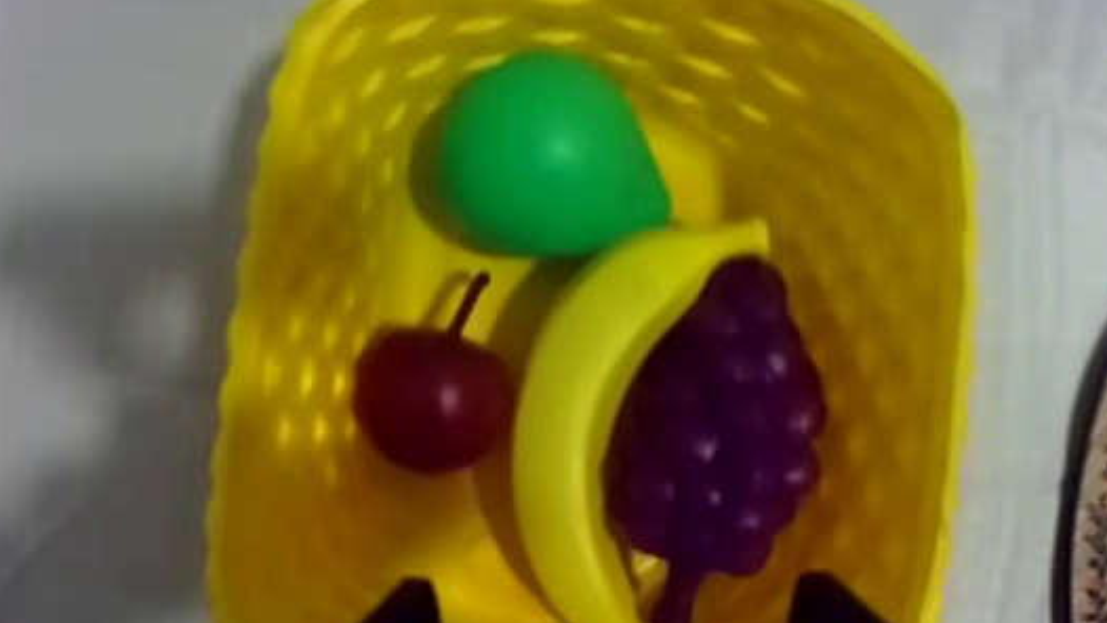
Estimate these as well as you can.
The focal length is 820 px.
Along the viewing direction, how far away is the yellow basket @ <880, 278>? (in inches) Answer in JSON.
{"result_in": 9.5}
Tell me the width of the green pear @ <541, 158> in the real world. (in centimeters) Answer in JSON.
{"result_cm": 7.2}
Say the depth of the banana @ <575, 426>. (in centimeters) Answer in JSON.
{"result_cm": 25.7}
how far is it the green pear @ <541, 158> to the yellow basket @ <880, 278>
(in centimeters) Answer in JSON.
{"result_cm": 11.2}
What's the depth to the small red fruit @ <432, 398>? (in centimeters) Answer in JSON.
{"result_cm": 25.4}
